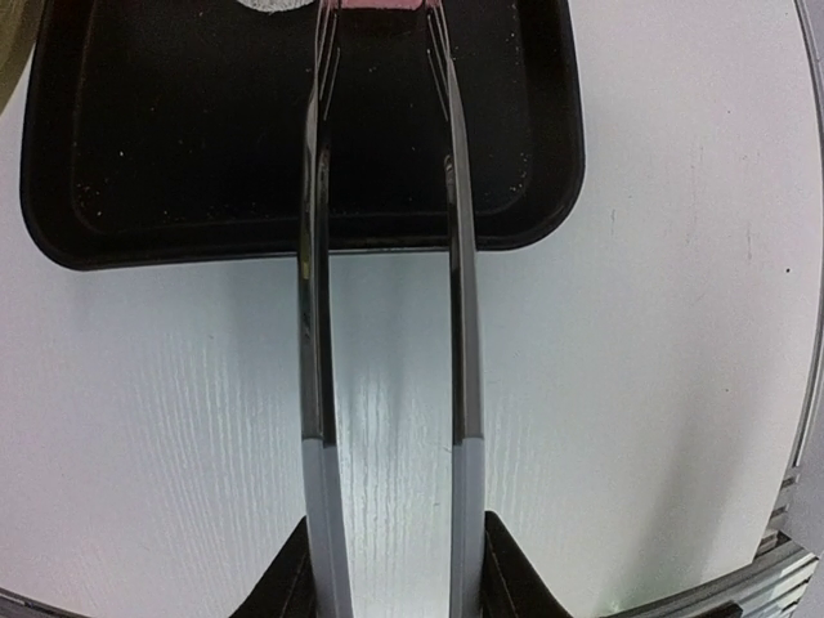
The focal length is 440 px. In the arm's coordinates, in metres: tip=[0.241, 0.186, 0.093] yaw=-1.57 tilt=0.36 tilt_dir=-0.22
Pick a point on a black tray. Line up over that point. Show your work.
Black tray: at (182, 155)
Spot straight below the gripper: (381, 404)
Gap right in the image: about -0.085 m
Gap up in the image: about 0.111 m
Image right, in the arm's axes = (cos(yaw), sin(yaw)) = (cos(-1.57), sin(-1.57)) = (0.001, -1.000)
Image up, in the arm's axes = (-sin(yaw), cos(yaw)) = (1.000, 0.001)
Move = gap right * image right + gap up * image up = -0.085 * (0.001, -1.000) + 0.111 * (1.000, 0.001) = (0.111, 0.085) m
New position = tip + move = (0.241, 0.186) + (0.111, 0.085) = (0.352, 0.271) m
Distance to move = sqrt(0.111^2 + 0.085^2) = 0.140 m
Lined up to begin with (within 0.02 m)? 0.140 >= 0.02, so no
